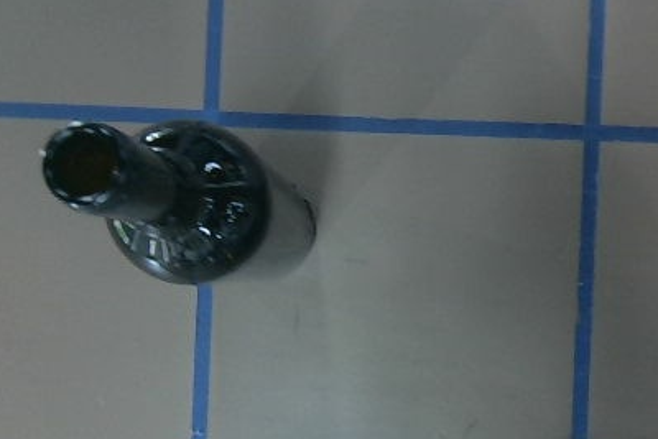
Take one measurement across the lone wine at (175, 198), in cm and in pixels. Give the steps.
True size ≈ 7.1 cm
Opposite edges: (125, 257), (232, 133)
Apparent size = √((232 − 125)² + (257 − 133)²) = 164 px
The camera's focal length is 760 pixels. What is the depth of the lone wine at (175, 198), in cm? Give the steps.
Depth = focal length × true size / apparent size = 760 × 7.1 / 164 = 32.9 cm
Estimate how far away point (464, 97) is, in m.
0.479
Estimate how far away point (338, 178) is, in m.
0.481
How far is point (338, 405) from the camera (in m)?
0.483
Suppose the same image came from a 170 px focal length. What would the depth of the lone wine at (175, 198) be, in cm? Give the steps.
Depth = focal length × true size / apparent size = 170 × 7.1 / 164 = 7.4 cm
